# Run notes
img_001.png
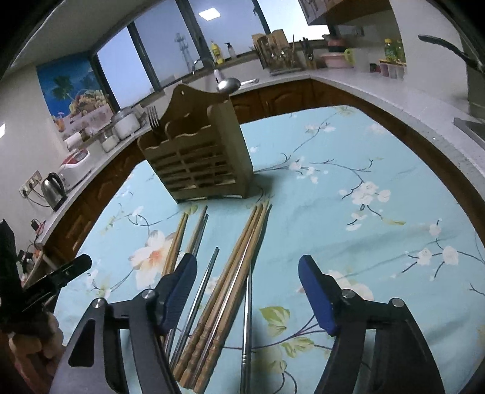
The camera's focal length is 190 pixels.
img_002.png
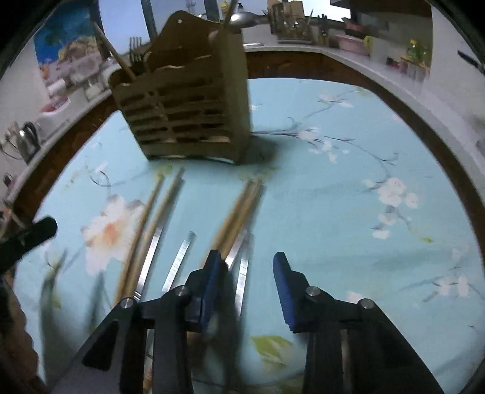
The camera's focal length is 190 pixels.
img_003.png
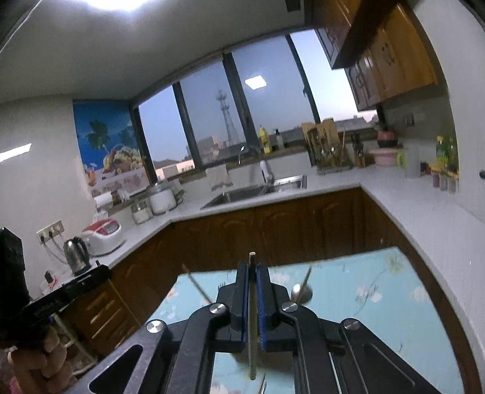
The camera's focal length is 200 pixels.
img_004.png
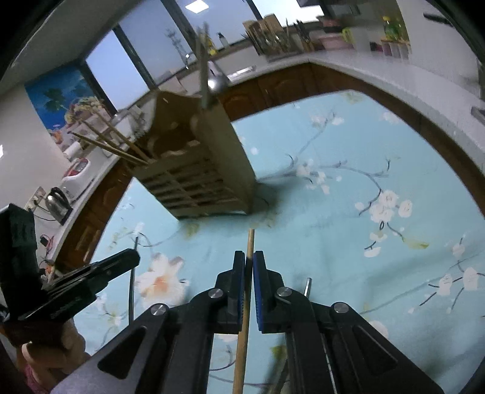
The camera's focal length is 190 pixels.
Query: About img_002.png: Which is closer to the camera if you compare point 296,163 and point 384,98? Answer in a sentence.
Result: Between point 384,98 and point 296,163, the nearer to the camera turns out to be point 296,163.
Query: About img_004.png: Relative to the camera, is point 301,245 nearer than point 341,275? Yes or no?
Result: no
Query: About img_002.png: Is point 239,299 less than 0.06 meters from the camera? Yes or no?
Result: no
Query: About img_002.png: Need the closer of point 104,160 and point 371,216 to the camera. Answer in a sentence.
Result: In the comparison between point 104,160 and point 371,216, the closer to the camera is point 371,216.
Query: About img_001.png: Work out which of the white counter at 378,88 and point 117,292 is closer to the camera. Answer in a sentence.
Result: The nearer to the camera, of the white counter at 378,88 and point 117,292, is point 117,292.
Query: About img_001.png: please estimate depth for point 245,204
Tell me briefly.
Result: Point 245,204 is at a depth of 0.266 meters.
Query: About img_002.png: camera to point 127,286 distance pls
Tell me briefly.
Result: The camera sees point 127,286 at a depth of 0.125 meters.
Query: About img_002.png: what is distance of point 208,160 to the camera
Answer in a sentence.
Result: The distance from the camera to point 208,160 comes out to 0.208 meters.
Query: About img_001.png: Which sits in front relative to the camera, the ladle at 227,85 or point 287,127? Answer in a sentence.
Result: Comparing the ladle at 227,85 with point 287,127, the nearer to the camera is the ladle at 227,85.
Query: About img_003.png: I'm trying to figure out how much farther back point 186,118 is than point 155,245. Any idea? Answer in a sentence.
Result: With point 155,245 set to zero depth, point 186,118 sits at 0.719 meters.
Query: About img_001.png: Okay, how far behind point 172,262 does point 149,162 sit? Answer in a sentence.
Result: Point 149,162 is farther from the camera than point 172,262 by 0.050 meters.
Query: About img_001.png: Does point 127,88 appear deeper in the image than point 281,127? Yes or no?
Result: yes
